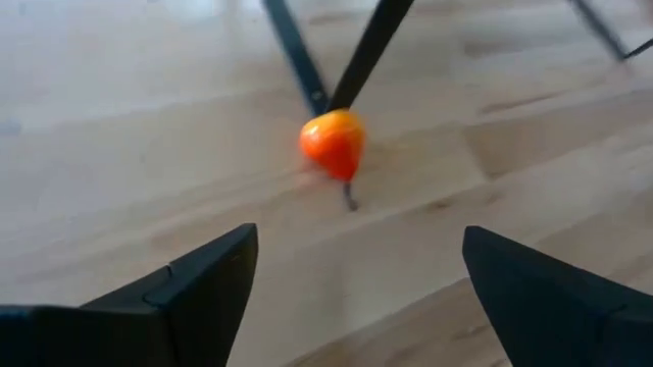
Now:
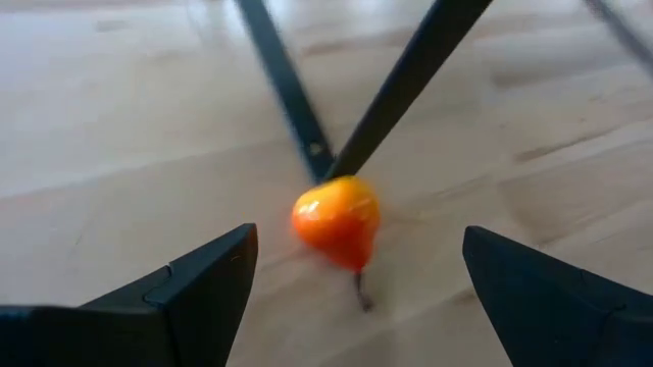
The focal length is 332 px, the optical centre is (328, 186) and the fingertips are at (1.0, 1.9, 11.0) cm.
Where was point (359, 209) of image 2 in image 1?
[348, 132]
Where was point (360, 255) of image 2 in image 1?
[350, 166]
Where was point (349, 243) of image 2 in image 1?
[340, 157]
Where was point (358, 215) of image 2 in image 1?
[347, 136]
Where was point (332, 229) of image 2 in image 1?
[328, 146]
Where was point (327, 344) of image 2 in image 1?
[322, 230]
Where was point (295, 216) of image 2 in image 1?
[301, 138]
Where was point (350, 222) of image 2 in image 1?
[341, 143]
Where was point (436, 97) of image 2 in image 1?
[415, 60]
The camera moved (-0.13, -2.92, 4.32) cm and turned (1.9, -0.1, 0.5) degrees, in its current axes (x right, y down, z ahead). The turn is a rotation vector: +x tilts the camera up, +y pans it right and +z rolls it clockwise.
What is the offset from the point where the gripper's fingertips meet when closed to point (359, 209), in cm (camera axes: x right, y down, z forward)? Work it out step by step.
Match in image 1: (348, 132)
Lens distortion: small
With the camera's turn undone = (348, 132) rotated by (-1.9, 0.1, -0.5) degrees = (348, 143)
Parallax in y = 143 − 209 = -66 px
Pixels from centre = 143 − 186 = -43 px
Depth = (focal length × move down − pixels from centre × move ahead) ÷ parallax = (332 × (-2.92) − (-43) × 4.32) ÷ (-66) = (-969.44 − (-185.76)) ÷ (-66) = -783.68 ÷ (-66) = 11.9 cm
Right of the camera = (x − centre x) × depth ÷ focal length = (359 − 328) × 11.9 ÷ 332 = 1.1 cm
Down from the camera = (y − centre y) × depth ÷ focal length = (209 − 186) × 11.9 ÷ 332 = 0.8 cm
Offset = (right, down, depth) − fingertips = (1.1, 0.8, 11.9) − (1.0, 1.9, 11.0) = (0.1, -1.1, 0.9) cm
Would the fingertips close on that exact spot? maybe
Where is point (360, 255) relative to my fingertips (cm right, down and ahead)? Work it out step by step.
Match in image 1: (350, 166)
Lens distortion: small
With the camera's turn undone = (350, 166) rotated by (-1.9, 0.1, -0.5) degrees = (350, 177)
Parallax in y = 177 − 255 = -78 px
Pixels from centre = 177 − 186 = -9 px
Depth = (focal length × move down − pixels from centre × move ahead) ÷ parallax = (332 × (-2.92) − (-9) × 4.32) ÷ (-78) = (-969.44 − (-38.88)) ÷ (-78) = -930.56 ÷ (-78) = 11.9 cm
Right of the camera = (x − centre x) × depth ÷ focal length = (360 − 328) × 11.9 ÷ 332 = 1.1 cm
Down from the camera = (y − centre y) × depth ÷ focal length = (255 − 186) × 11.9 ÷ 332 = 2.5 cm
Offset = (right, down, depth) − fingertips = (1.1, 2.5, 11.9) − (1.0, 1.9, 11.0) = (0.1, 0.6, 0.9) cm
Would the fingertips close on that exact spot? maybe
